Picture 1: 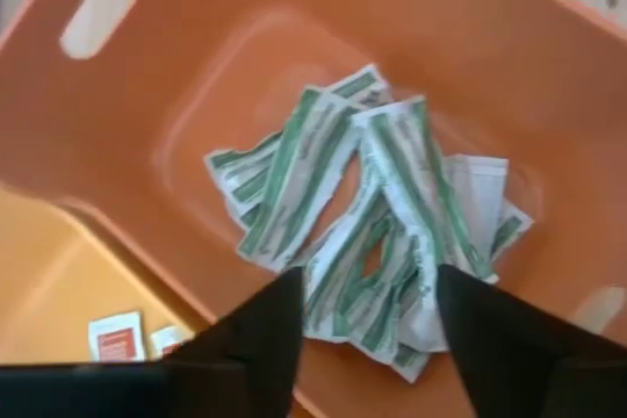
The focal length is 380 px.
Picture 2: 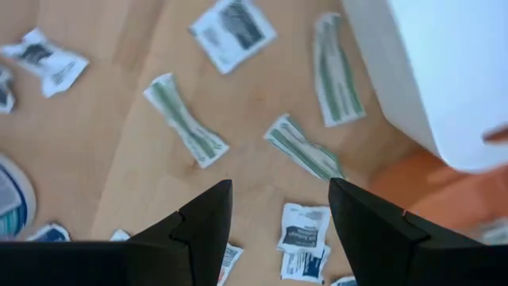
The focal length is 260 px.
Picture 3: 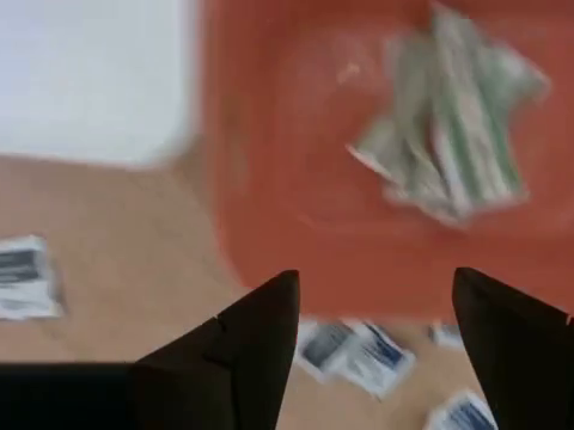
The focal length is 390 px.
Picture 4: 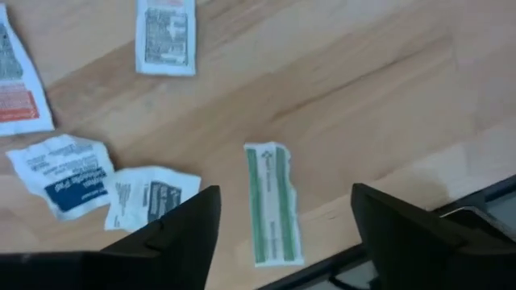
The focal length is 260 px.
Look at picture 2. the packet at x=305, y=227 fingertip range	16.5 centimetres
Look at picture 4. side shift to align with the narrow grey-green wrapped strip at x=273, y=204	left 0.2 centimetres
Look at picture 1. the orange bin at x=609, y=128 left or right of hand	right
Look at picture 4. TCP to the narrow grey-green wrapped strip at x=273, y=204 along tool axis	4.7 centimetres
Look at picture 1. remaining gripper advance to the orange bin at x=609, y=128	1.7 centimetres
